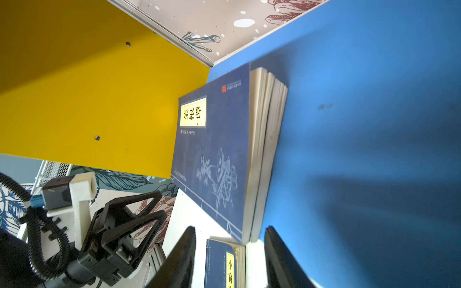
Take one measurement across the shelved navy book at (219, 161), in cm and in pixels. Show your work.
Real span ≈ 13.2 cm
Opposite edges: (209, 215), (238, 68)
Span in pixels = √((238 - 209)² + (215 - 68)²) = 150 px
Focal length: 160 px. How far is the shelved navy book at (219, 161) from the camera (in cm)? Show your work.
Distance = focal length × real span / span in pixels = 160 × 13.2 / 150 = 14.1 cm
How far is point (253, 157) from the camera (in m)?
0.124
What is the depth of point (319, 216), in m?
0.106
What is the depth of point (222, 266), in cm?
33.4
